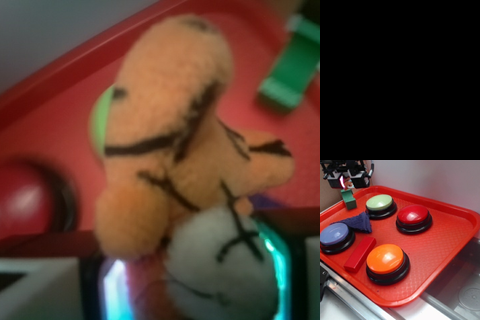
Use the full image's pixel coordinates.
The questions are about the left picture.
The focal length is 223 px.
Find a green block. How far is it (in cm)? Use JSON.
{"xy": [297, 64], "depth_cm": 16.8}
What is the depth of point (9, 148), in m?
0.174
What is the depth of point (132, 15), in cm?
18.7
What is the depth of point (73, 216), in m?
0.166
